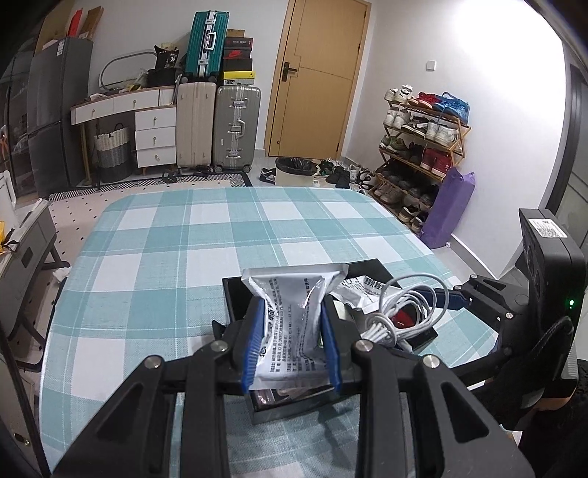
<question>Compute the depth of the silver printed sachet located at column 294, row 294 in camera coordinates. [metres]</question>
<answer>0.13 meters</answer>
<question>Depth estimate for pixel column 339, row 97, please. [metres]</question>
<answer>2.09 meters</answer>
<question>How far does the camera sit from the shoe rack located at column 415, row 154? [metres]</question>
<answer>1.39 meters</answer>
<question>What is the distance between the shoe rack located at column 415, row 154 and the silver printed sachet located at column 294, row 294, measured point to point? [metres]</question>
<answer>1.69 meters</answer>
